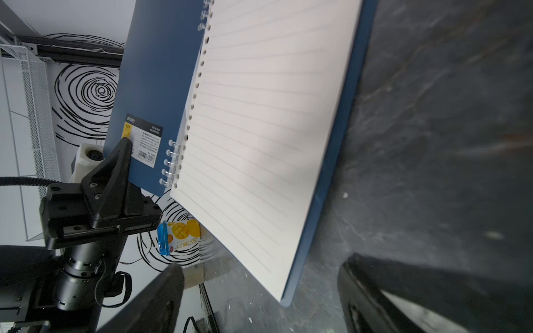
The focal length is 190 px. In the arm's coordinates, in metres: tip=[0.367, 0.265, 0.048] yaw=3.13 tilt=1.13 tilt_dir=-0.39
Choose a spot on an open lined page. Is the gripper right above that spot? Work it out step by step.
Open lined page: pixel (260, 129)
Where the gripper would land: (300, 258)
Offset right in the image: about -0.036 m
Offset up in the image: about 0.069 m
Image right, in the arm's axes = (cos(yaw), sin(yaw)) = (cos(3.13), sin(3.13)) = (-1.000, 0.012)
Image up, in the arm's axes = (-sin(yaw), cos(yaw)) = (-0.012, -1.000)
Move = offset right * image right + offset up * image up = -0.036 * (-1.000, 0.012) + 0.069 * (-0.012, -1.000) = (0.035, -0.069) m
Target = tip + move = (0.367, 0.265) + (0.035, -0.069) = (0.402, 0.196) m
Distance to move = sqrt(0.035^2 + (-0.069)^2) = 0.077 m
Lined up (within 0.02 m)? 0.077 >= 0.02, so no
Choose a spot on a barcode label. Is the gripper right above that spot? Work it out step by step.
Barcode label: pixel (147, 139)
Where the gripper would land: (300, 258)
Offset right in the image: about -0.154 m
Offset up in the image: about 0.062 m
Image right, in the arm's axes = (cos(yaw), sin(yaw)) = (cos(3.13), sin(3.13)) = (-1.000, 0.012)
Image up, in the arm's axes = (-sin(yaw), cos(yaw)) = (-0.012, -1.000)
Move = offset right * image right + offset up * image up = -0.154 * (-1.000, 0.012) + 0.062 * (-0.012, -1.000) = (0.153, -0.064) m
Target = tip + move = (0.367, 0.265) + (0.153, -0.064) = (0.520, 0.201) m
Distance to move = sqrt(0.153^2 + (-0.064)^2) = 0.166 m
Lined up (within 0.02 m)? 0.166 >= 0.02, so no
